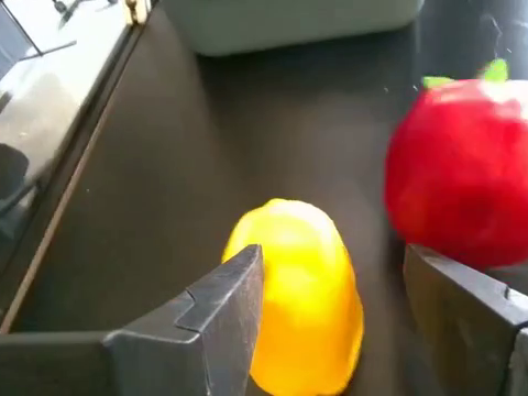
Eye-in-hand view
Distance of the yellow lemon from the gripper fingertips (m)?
0.017
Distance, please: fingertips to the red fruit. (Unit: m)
0.048
